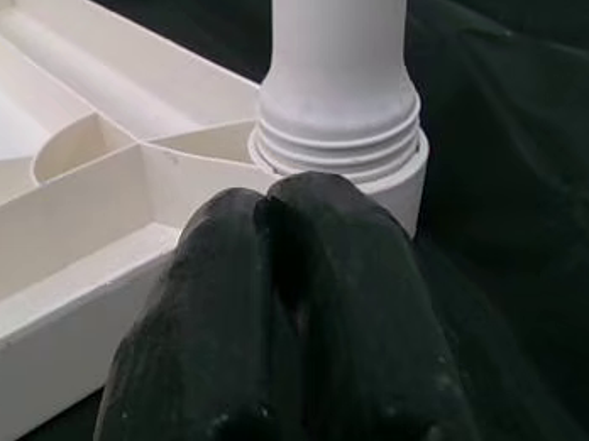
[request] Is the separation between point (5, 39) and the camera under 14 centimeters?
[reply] No
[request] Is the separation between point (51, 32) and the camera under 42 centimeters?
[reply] Yes
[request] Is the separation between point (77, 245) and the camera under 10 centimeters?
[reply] No
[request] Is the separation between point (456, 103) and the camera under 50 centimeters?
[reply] Yes
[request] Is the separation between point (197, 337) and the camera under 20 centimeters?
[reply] Yes
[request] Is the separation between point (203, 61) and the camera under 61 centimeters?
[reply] Yes
